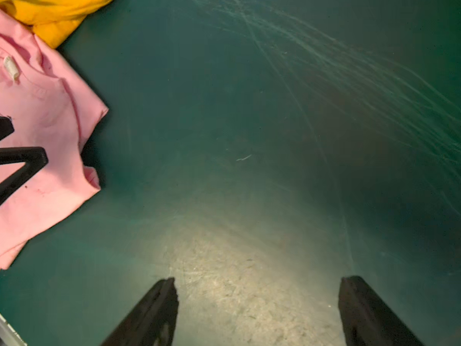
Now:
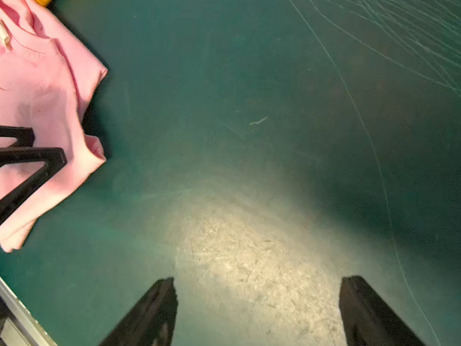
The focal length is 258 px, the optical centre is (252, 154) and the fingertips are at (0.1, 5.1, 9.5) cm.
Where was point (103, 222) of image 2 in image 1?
[97, 245]
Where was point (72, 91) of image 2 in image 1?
[75, 125]
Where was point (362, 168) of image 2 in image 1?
[326, 199]
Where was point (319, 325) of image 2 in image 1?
[292, 332]
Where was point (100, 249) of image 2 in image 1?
[94, 270]
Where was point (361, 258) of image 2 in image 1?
[326, 273]
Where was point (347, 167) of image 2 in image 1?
[315, 197]
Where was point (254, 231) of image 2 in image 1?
[238, 252]
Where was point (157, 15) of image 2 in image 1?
[158, 65]
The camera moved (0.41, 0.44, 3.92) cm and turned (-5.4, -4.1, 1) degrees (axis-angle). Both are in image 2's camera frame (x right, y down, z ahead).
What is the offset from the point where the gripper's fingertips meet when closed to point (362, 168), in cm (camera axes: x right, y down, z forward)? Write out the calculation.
Match in image 1: (326, 199)
Lens distortion: small, but non-square pixels can throw off triangulation
Depth ≈ 16.6 cm
Right of the camera = (x - centre x) · depth / focal length = (362 - 252) · 16.6 / 258 = 7.1 cm
Down from the camera = (y - centre y) · depth / focal length = (168 - 154) · 16.6 / 258 = 0.9 cm
From the fingertips = (right, down, depth) - fingertips = (7.1, 0.9, 16.6) - (0.1, 5.1, 9.5) = (7.0, -4.2, 7.1) cm
Between the fingers? no
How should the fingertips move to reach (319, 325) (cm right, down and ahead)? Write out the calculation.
Match in image 1: (292, 332)
Lens distortion: small
Corrected for the turn = (292, 332) rotated by (5.4, 4.1, -1) degrees = (311, 299)
Disparity in y = 299 - 325 = -26 px
Pixels from centre = 299 - 154 = 145 px
Depth = (focal length · move down - pixels from centre · move ahead) / disparity = (258 · 0.44 - 145 · 3.92) / (-26) = (113.52 - 568.4) / (-26) = -454.88 / (-26) = 17.5 cm
Right of the camera ≈ 4.6 cm
Down from the camera ≈ 10.8 cm
From the fingertips = (right, down, depth) - fingertips = (4.6, 10.8, 17.5) - (0.1, 5.1, 9.5) = (4.5, 5.7, 8.0) cm
Between the fingers? no
